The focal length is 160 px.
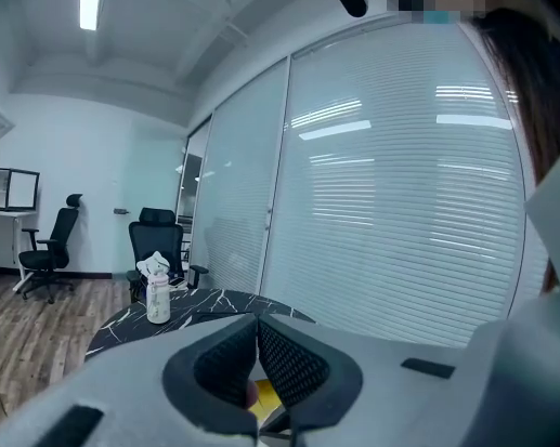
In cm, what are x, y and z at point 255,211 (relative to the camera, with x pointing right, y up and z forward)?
(-15.2, 7.5, 100.0)

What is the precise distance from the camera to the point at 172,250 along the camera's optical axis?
134.1 cm

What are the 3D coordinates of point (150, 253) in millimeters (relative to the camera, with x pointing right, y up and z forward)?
(-1129, -258, 1145)

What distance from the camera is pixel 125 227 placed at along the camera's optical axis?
1.653 metres

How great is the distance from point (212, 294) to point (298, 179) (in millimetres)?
725

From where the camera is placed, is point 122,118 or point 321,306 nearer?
point 321,306

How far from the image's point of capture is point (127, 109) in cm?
146.3

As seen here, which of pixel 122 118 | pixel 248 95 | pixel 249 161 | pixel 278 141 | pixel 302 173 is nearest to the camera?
pixel 302 173

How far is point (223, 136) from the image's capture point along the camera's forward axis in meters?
1.395

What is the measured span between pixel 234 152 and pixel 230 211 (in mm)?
495

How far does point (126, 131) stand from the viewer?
1514 mm

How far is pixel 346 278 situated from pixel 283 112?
997 millimetres

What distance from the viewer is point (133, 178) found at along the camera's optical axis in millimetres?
1693

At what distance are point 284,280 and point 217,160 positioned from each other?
1.226 meters

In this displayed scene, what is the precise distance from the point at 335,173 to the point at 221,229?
91.2 centimetres

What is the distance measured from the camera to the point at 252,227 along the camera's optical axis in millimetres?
995

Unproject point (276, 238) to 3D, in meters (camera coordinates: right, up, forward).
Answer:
(-0.016, -0.081, 0.877)

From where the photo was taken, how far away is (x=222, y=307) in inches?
24.12

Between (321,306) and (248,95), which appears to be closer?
(321,306)

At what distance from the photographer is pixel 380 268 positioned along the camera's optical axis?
563mm

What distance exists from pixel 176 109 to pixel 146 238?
221.6cm

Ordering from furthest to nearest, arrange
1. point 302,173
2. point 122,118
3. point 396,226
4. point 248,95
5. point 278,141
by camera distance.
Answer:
1. point 122,118
2. point 248,95
3. point 278,141
4. point 302,173
5. point 396,226
